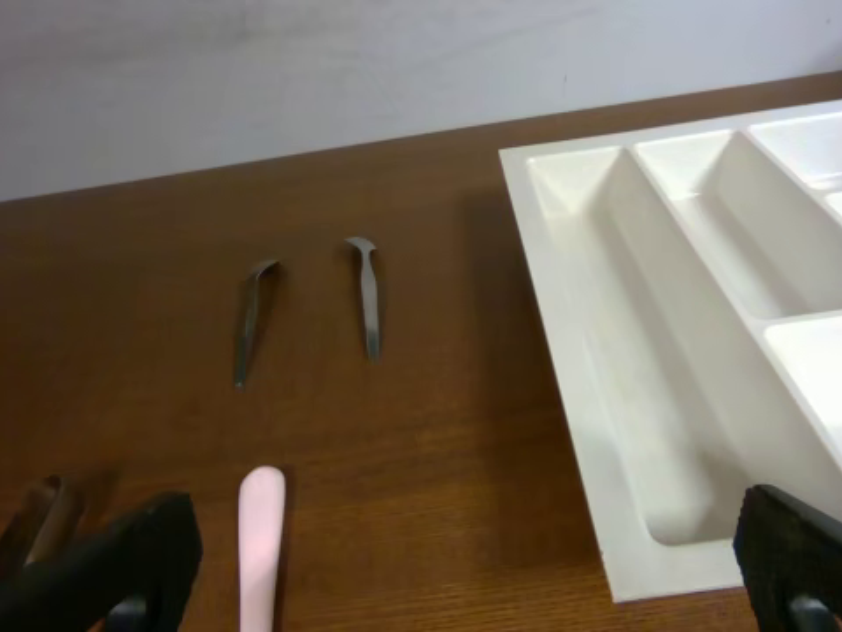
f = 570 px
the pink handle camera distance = 0.274 m
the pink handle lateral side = Left
